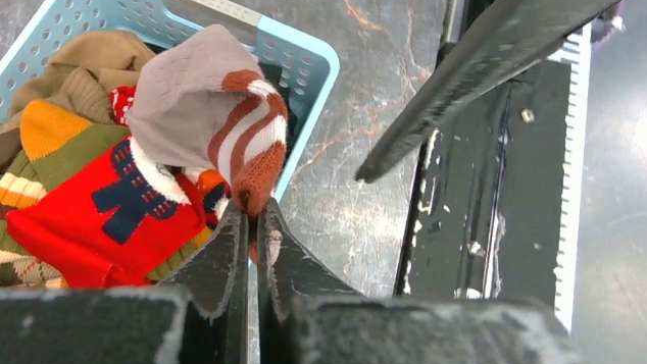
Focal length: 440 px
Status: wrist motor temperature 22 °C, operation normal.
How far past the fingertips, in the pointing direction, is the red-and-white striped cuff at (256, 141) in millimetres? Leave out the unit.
8
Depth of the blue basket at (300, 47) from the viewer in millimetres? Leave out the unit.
305
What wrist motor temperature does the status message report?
The reported wrist motor temperature is 22 °C.
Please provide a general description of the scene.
A gripper is holding a knitted item with a striped end beside a light blue plastic basket filled with colourful knitwear. The basket rests on a grey, marble-patterned surface. A dark panel with a white toothed edge and a dark, elongated object appear on the right.
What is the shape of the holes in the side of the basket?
The holes in the side of the basket are round.
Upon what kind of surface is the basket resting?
A grey, marble-patterned surface
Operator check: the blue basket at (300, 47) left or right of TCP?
right
